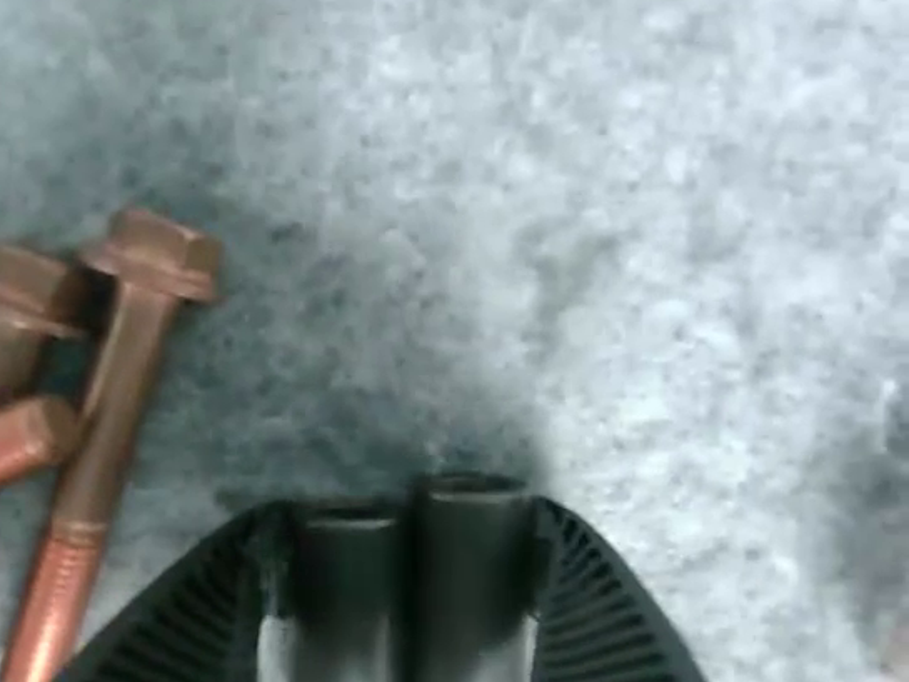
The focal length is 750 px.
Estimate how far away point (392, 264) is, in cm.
11.4
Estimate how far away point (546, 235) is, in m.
0.12
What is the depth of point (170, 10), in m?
0.11
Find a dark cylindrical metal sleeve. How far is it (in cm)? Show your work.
Location: (347, 679)
Endpoints: (294, 631), (402, 631)
Apparent size = 402 - 294 = 108 px
Real size ~ 1.5 cm
Depth = focal length * real size / apparent size = 750 * 1.5 / 108 = 10.4 cm
